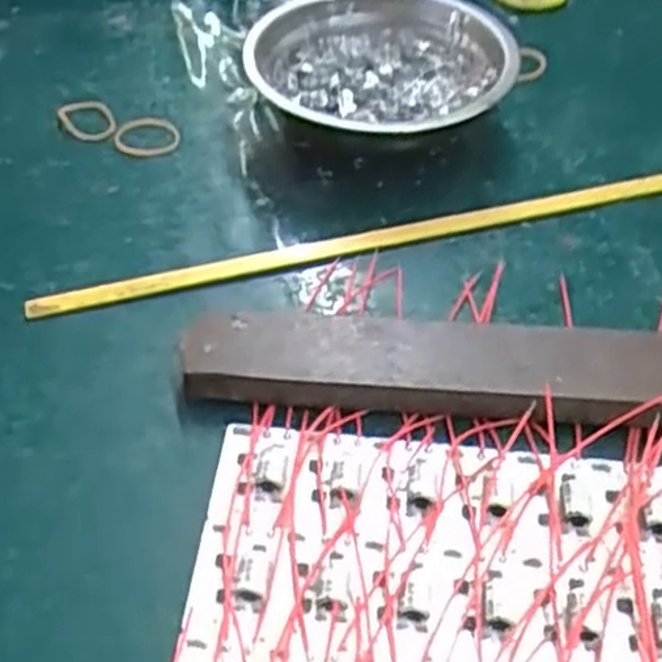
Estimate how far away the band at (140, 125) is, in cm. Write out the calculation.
Edges: (112, 137), (180, 137)
Physical size: about 3.4 cm
Size in the image = 180 - 112 = 68 px
Focal length: about 920 px
Distance = focal length * physical size / size in the image = 920 * 3.4 / 68 = 46.0 cm
